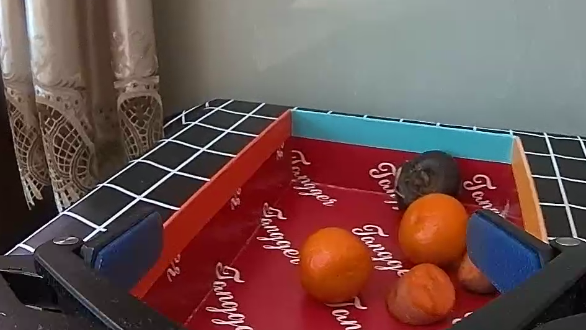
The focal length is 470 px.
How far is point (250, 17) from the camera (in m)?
0.564
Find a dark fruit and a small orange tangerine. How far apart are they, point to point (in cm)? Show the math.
Dark fruit: pixel (432, 172), depth: about 30.4 cm
Small orange tangerine: pixel (335, 262), depth: about 21.8 cm
Difference in the image plane: about 7.5 cm
Depth difference = 30.4 - 21.8 = 8.6 cm
Total distance = sqrt(difference in the image plane^2 + depth difference^2) = sqrt(7.5^2 + 8.6^2) = 11.4 cm
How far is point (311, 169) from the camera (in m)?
0.353
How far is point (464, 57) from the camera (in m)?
0.500
